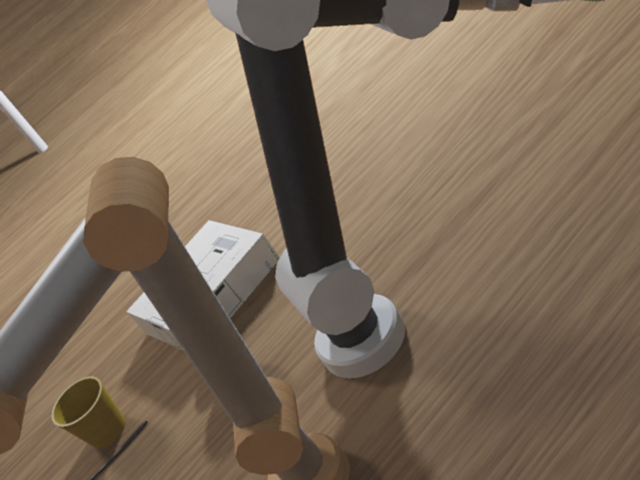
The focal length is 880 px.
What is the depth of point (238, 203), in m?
1.62
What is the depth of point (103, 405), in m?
1.27
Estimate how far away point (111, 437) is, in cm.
129.4
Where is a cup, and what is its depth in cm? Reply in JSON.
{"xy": [96, 421], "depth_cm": 126.4}
